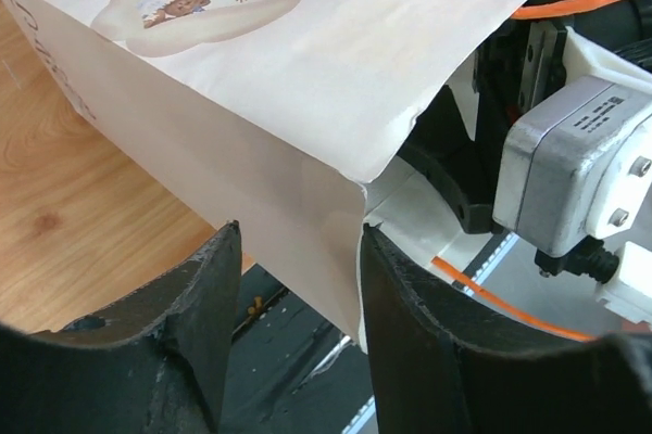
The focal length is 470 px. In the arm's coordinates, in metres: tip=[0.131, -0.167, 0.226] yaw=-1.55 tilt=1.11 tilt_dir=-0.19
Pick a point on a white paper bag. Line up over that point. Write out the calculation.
White paper bag: at (253, 38)
Spot straight below the gripper: (300, 233)
Error right in the picture: about -0.020 m
Error up in the picture: about 0.059 m
Picture right, in the arm's axes = (cos(yaw), sin(yaw)) = (cos(-1.55), sin(-1.55)) = (0.021, -1.000)
Picture up, in the arm's axes = (-sin(yaw), cos(yaw)) = (1.000, 0.021)
Move = error right * picture right + error up * picture up = -0.020 * (0.021, -1.000) + 0.059 * (1.000, 0.021) = (0.059, 0.021) m
Goal = tip + move = (0.131, -0.167) + (0.059, 0.021) = (0.190, -0.146) m
Length of the move = sqrt(0.059^2 + 0.021^2) = 0.063 m
Lined up to begin with (within 0.02 m)? 0.063 >= 0.02, so no
